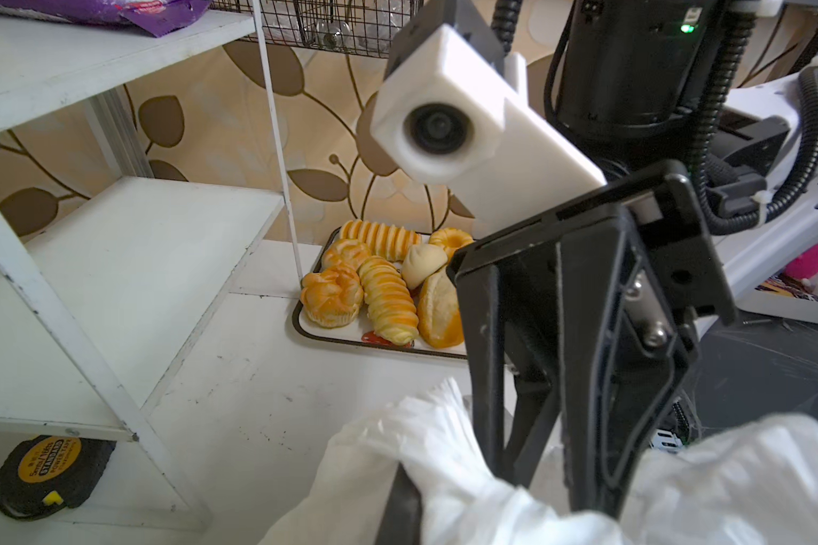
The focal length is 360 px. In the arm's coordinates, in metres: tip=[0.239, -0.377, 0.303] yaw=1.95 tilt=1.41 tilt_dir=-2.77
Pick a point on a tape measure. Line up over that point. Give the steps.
Tape measure: at (45, 471)
Where the gripper would land: below the picture
Gap right in the picture ≈ -0.317 m
Gap up in the picture ≈ 0.113 m
Picture right, in the arm's axes = (cos(yaw), sin(yaw)) = (cos(1.95), sin(1.95)) = (-0.370, 0.929)
Picture up, in the arm's axes = (-sin(yaw), cos(yaw)) = (-0.929, -0.370)
Move = gap right × picture right + gap up × picture up = -0.317 × (-0.370, 0.929) + 0.113 × (-0.929, -0.370) = (0.012, -0.336) m
Goal = tip + move = (0.239, -0.377) + (0.012, -0.336) = (0.251, -0.713) m
Distance to move = √(0.012² + (-0.336)²) = 0.336 m
Lined up before the move (within 0.02 m)? 0.336 ≥ 0.02, so no
